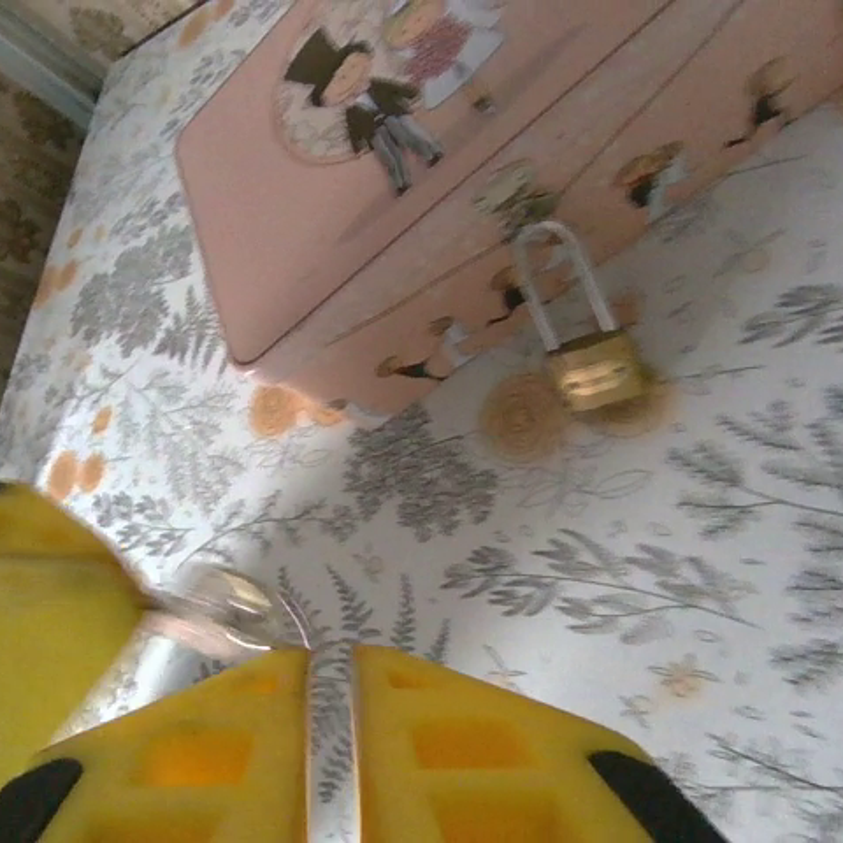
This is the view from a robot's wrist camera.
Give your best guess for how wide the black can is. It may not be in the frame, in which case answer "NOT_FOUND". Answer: NOT_FOUND
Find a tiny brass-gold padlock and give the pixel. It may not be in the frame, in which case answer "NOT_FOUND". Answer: 598,369
